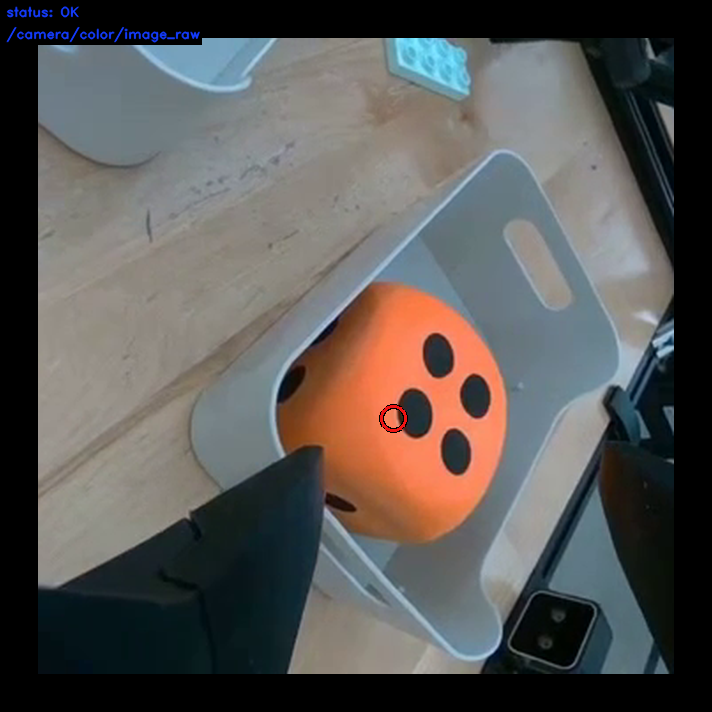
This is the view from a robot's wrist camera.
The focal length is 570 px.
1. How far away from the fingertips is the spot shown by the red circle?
8.3 centimetres
